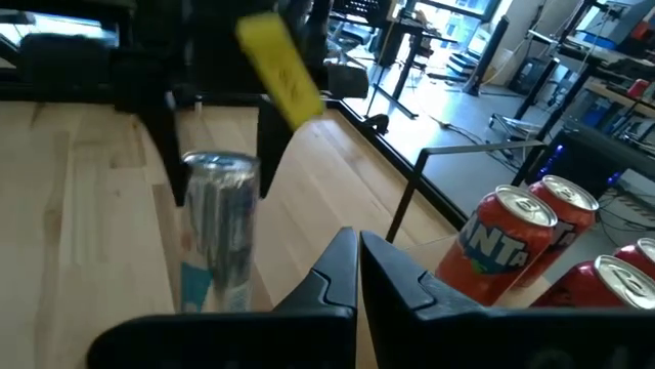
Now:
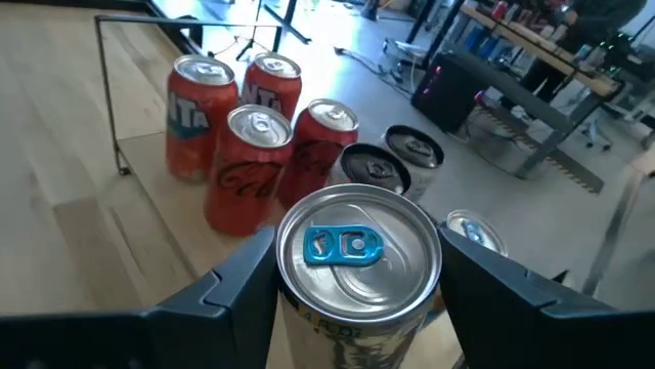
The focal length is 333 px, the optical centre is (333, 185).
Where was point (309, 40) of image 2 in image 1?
[416, 115]
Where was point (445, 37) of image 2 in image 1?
[564, 114]
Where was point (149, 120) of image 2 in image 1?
[375, 223]
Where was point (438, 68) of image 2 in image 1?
[560, 147]
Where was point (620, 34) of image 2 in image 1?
out of view
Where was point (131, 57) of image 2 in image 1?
[340, 155]
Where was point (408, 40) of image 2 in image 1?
[517, 116]
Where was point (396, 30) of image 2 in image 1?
[500, 105]
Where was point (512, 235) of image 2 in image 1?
out of view
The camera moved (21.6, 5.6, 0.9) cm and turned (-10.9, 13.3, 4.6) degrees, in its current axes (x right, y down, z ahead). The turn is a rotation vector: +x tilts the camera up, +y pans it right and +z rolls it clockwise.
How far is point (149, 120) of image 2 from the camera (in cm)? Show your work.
Match in image 1: (375, 223)
Lens distortion: small
With the camera's turn undone = (375, 223) rotated by (10.9, -13.3, -4.6) degrees = (298, 159)
Parallax in x = 298 − 149 = 149 px
Pixels from centre = 298 − 333 = -35 px
Depth = (focal length × move right − pixels from centre × move ahead) ÷ parallax = (333 × 21.6 − (-35) × 0.9) ÷ 149 = (7192.8 − (-31.5)) ÷ 149 = 7224.3 ÷ 149 = 48.5 cm
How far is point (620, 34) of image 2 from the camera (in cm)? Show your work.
Match in image 1: out of view, so can't triangulate
Depth ≈ 246.5 cm
